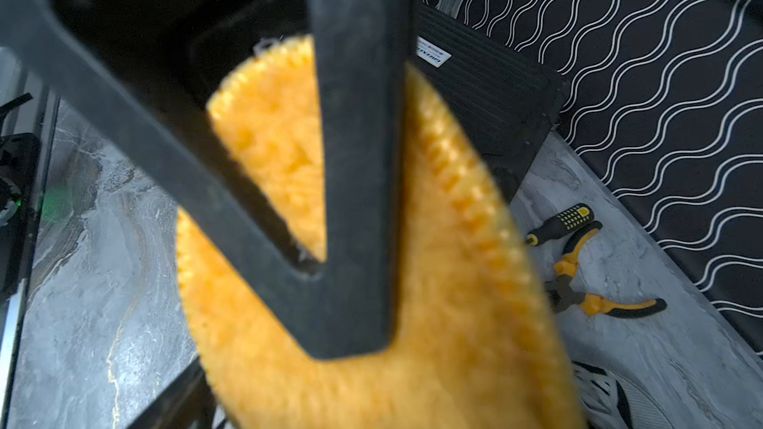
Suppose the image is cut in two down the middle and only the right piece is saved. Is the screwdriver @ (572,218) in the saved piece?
yes
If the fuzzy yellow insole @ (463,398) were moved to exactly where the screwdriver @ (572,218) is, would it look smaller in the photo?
yes
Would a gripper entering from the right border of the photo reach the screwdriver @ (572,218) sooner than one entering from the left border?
yes
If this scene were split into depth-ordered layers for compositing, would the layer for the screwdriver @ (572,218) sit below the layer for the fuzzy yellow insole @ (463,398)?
yes
